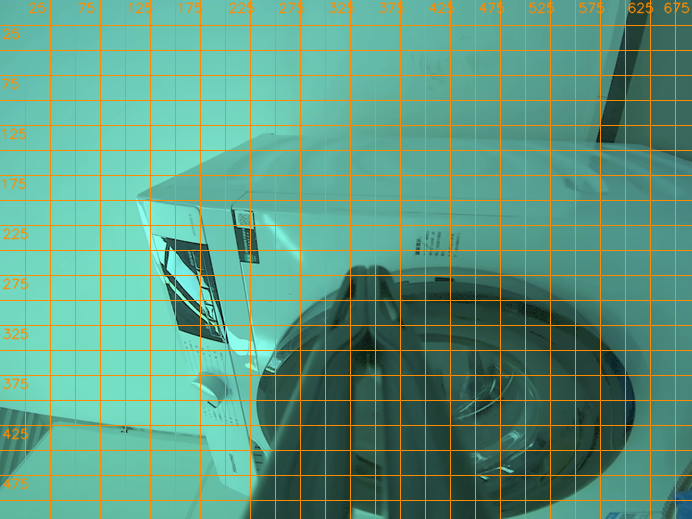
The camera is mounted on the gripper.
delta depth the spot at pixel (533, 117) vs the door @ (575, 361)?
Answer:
46.8 centimeters
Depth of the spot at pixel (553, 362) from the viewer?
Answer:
39.5 centimeters
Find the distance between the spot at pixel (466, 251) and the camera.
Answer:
38.2 centimeters
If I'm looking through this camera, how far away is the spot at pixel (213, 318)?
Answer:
48.7 centimeters
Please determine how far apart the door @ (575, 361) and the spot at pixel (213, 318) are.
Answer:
44.8 centimeters
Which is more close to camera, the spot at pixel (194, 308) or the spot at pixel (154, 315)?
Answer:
The spot at pixel (194, 308)
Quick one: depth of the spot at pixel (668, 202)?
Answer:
40.1 centimeters
